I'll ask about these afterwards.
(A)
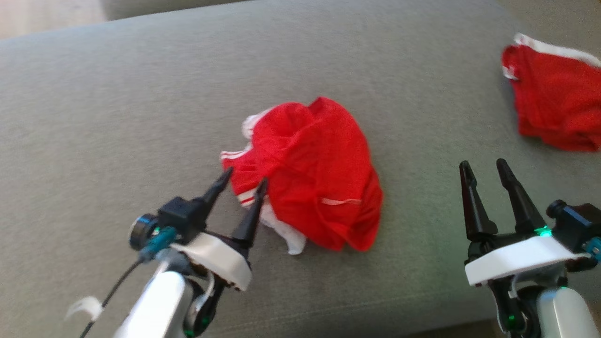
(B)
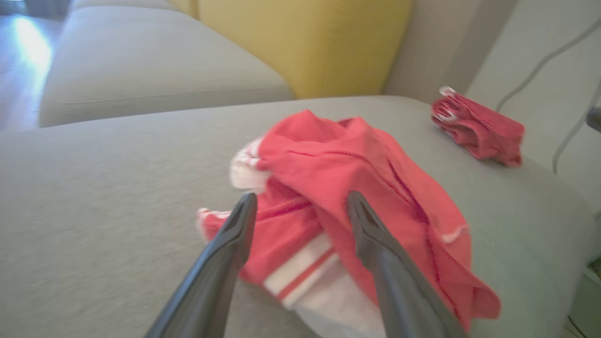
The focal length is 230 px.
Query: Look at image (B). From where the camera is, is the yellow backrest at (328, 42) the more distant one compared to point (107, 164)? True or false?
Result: true
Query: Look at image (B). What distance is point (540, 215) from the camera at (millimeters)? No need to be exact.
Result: 302
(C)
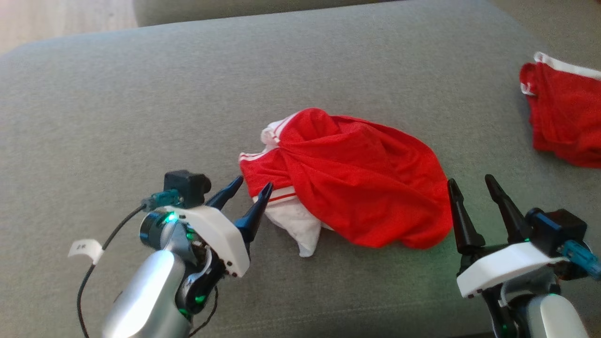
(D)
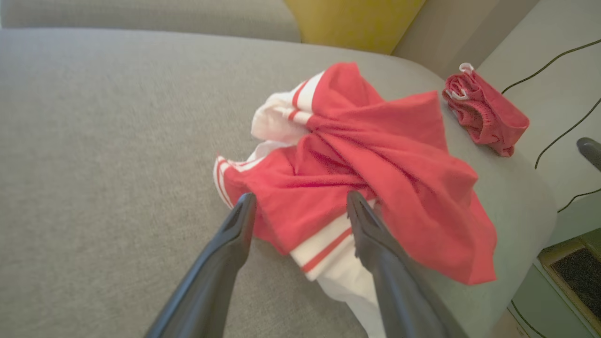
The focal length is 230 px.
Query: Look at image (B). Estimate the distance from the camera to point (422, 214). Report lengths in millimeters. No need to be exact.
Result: 136
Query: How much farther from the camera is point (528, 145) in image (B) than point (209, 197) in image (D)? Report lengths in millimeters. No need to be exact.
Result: 463
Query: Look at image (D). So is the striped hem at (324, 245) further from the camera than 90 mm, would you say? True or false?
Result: true
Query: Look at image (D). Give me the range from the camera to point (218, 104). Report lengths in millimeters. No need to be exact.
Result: 224
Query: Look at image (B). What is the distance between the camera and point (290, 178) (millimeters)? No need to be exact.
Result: 126
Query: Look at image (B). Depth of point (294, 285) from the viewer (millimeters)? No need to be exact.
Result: 111
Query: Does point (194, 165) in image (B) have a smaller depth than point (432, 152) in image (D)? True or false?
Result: false
